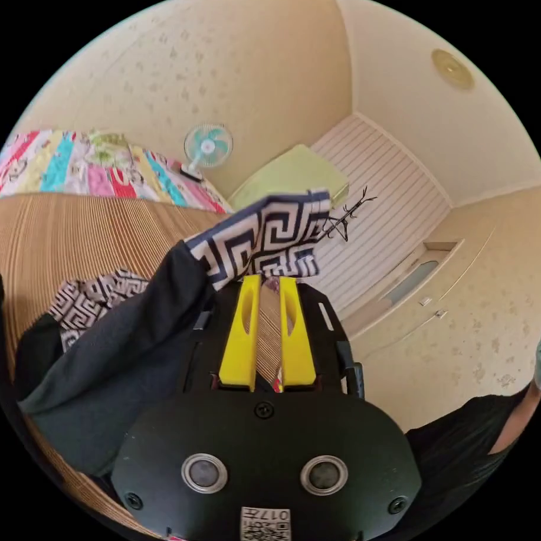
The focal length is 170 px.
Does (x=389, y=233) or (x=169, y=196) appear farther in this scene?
(x=389, y=233)

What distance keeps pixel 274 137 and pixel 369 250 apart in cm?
193.1

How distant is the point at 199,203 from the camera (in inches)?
35.26

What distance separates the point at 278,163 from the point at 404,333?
227.8 centimetres

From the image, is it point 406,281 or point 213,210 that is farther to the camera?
point 406,281

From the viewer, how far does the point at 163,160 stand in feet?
3.19

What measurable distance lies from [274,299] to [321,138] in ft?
8.57

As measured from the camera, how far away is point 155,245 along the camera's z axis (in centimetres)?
45.2

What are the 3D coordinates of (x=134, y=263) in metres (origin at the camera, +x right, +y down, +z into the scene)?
(-0.359, -0.024, 0.356)

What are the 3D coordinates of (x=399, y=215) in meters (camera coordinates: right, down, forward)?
(1.862, -0.830, 1.919)

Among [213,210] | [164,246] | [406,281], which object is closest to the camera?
[164,246]

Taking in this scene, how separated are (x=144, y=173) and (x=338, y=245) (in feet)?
7.44

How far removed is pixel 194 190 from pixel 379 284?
2.51 metres

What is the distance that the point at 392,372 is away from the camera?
2.549ft

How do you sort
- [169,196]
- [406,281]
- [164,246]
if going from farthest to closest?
[406,281]
[169,196]
[164,246]

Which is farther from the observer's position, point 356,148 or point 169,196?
point 356,148

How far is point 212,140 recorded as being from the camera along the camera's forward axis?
0.97 m

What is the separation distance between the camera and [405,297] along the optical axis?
1311mm

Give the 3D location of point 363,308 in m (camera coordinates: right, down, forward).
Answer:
(1.322, 0.530, 2.106)

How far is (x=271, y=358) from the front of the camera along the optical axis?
1.522 ft

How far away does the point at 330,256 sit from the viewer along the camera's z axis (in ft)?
7.48

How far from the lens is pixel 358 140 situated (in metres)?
1.88

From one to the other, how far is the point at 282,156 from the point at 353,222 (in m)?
1.31
